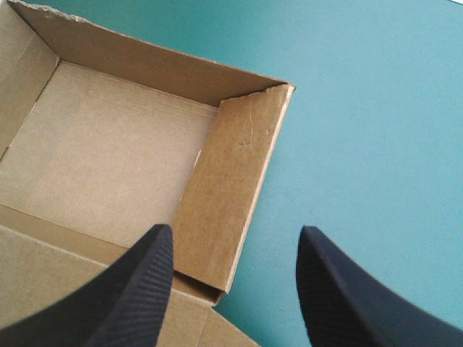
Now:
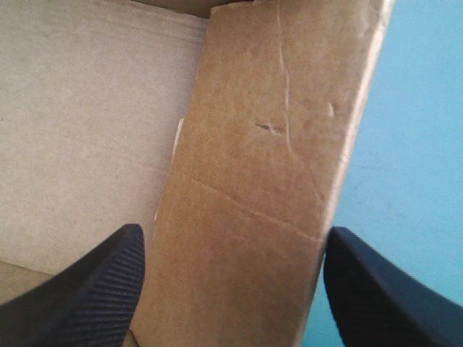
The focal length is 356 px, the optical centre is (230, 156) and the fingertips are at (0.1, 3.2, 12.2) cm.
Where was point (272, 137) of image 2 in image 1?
[244, 147]
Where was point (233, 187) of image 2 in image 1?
[225, 171]
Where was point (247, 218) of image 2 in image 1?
[230, 181]
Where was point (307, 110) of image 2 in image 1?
[259, 133]
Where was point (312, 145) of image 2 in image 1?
[260, 145]
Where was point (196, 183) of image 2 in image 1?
[206, 176]
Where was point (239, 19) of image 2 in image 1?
[233, 104]
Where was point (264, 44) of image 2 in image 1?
[244, 112]
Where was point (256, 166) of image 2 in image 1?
[236, 160]
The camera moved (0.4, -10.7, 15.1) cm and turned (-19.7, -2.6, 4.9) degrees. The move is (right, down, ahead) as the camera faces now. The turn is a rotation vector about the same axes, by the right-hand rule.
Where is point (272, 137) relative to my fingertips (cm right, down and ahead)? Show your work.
Match in image 1: (244, 147)
Lens distortion: small
Corrected for the turn = (244, 147) rotated by (19.7, 2.6, -4.9) degrees = (256, 16)
Disparity in y = 16 - 137 = -121 px
Pixels from centre = 16 - 156 = -140 px
Depth = (focal length * move down - pixels from centre * move ahead) / disparity = (356 * (-10.7) - (-140) * 15.1) / (-121) = (-3809.2 - (-2114)) / (-121) = -1695.2 / (-121) = 14.0 cm
Right of the camera = (x - centre x) * depth / focal length = (272 - 230) * 14.0 / 356 = 1.7 cm
Down from the camera = (y - centre y) * depth / focal length = (137 - 156) * 14.0 / 356 = -0.7 cm
Offset = (right, down, depth) - fingertips = (1.7, -0.7, 14.0) - (0.1, 3.2, 12.2) = (1.6, -3.9, 1.8) cm
Is that point where the fingertips would close? no
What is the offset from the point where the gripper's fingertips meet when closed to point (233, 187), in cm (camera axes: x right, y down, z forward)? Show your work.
Match in image 1: (225, 171)
Lens distortion: small
Corrected for the turn = (225, 171) rotated by (19.7, 2.6, -4.9) degrees = (237, 45)
Disparity in y = 45 - 187 = -142 px
Pixels from centre = 45 - 156 = -111 px
Depth = (focal length * move down - pixels from centre * move ahead) / disparity = (356 * (-10.7) - (-111) * 15.1) / (-142) = (-3809.2 - (-1676.1)) / (-142) = -2133.1 / (-142) = 15.0 cm
Right of the camera = (x - centre x) * depth / focal length = (233 - 230) * 15.0 / 356 = 0.1 cm
Down from the camera = (y - centre y) * depth / focal length = (187 - 156) * 15.0 / 356 = 1.3 cm
Offset = (right, down, depth) - fingertips = (0.1, 1.3, 15.0) - (0.1, 3.2, 12.2) = (0.0, -1.9, 2.8) cm
Is that point where the fingertips would close? no
